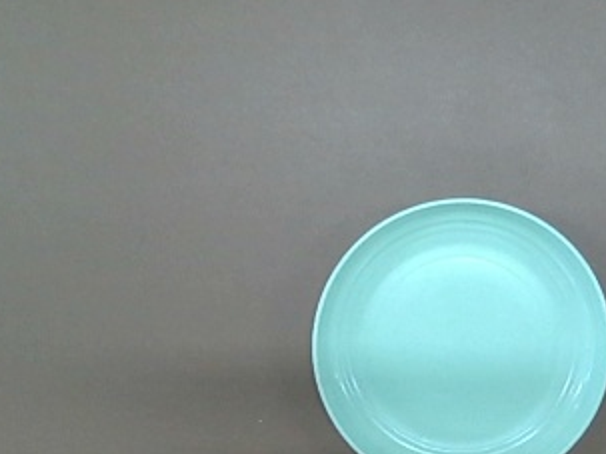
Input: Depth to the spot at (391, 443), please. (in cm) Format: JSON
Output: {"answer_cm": 51.6}
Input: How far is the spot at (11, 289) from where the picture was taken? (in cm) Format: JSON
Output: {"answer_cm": 56.9}
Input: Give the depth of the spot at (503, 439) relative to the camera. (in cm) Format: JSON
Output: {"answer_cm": 51.0}
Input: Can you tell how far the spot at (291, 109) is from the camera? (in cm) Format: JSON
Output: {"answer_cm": 53.7}
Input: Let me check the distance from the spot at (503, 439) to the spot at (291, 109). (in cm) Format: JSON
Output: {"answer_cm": 26.6}
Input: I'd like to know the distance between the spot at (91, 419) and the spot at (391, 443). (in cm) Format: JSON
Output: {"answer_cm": 21.3}
